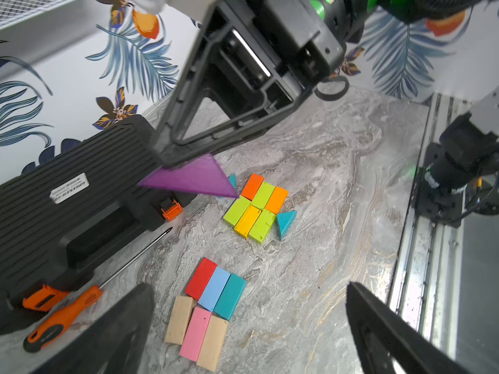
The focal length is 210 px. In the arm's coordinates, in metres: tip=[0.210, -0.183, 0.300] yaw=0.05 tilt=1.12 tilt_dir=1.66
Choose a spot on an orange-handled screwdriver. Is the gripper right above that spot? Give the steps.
Orange-handled screwdriver: at (66, 314)
Where the gripper would land: (265, 332)
Gap right in the picture ≈ -0.319 m
Gap up in the picture ≈ 0.023 m
Picture right, in the arm's axes = (cos(yaw), sin(yaw)) = (cos(0.05), sin(0.05)) = (0.999, 0.050)
Picture up, in the arm's axes = (-sin(yaw), cos(yaw)) = (-0.050, 0.999)
Move = gap right × picture right + gap up × picture up = -0.319 × (0.999, 0.050) + 0.023 × (-0.050, 0.999) = (-0.320, 0.007) m
Goal = tip + move = (0.210, -0.183) + (-0.320, 0.007) = (-0.110, -0.176) m
Distance to move = √((-0.320)² + 0.007²) = 0.320 m
Lined up (within 0.02 m)? 0.320 ≥ 0.02, so no
